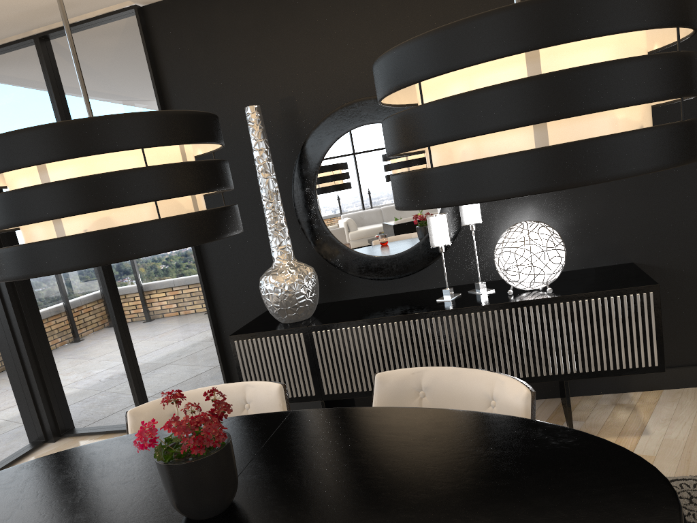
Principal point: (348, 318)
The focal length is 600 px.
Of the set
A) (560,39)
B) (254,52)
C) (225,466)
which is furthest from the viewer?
(254,52)

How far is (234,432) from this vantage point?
196 cm

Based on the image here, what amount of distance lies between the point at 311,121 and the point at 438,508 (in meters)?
2.81

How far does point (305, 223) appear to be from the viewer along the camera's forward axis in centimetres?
373

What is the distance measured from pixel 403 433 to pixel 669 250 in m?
2.37

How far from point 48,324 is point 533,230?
3.46 m

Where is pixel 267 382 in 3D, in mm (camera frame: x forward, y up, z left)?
(2305, -243, 309)

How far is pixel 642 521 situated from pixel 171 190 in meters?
1.09

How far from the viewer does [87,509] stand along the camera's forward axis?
161cm

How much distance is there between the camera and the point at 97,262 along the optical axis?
111 centimetres

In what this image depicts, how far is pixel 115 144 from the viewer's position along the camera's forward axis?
1.09 meters

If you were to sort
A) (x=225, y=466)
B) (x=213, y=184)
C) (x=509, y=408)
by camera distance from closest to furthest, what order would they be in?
1. (x=213, y=184)
2. (x=225, y=466)
3. (x=509, y=408)

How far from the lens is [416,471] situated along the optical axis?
1481mm

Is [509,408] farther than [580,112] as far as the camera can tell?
Yes

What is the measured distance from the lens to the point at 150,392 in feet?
14.3

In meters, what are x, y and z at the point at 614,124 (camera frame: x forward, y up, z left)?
(0.92, 0.30, -0.41)

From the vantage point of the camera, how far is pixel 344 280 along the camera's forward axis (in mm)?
3797

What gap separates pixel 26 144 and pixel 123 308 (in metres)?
3.33

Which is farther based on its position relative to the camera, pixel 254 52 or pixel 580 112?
pixel 254 52

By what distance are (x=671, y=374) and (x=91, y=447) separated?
3.07 m

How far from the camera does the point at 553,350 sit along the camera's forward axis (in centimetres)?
299

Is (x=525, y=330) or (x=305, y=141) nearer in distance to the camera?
(x=525, y=330)

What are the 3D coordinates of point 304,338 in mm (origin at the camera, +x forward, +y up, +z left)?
(3311, -108, 242)
